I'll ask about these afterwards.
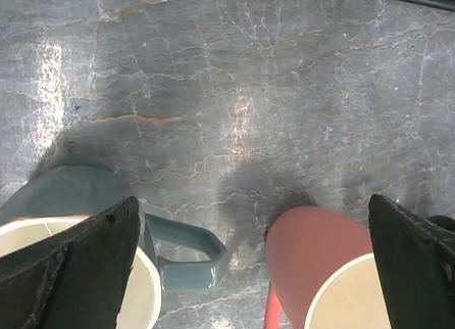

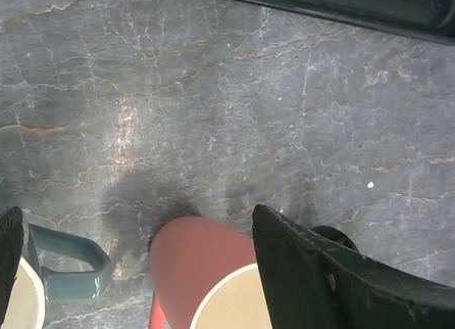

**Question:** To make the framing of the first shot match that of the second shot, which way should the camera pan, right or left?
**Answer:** right

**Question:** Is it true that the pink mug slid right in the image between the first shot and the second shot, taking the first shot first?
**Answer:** no

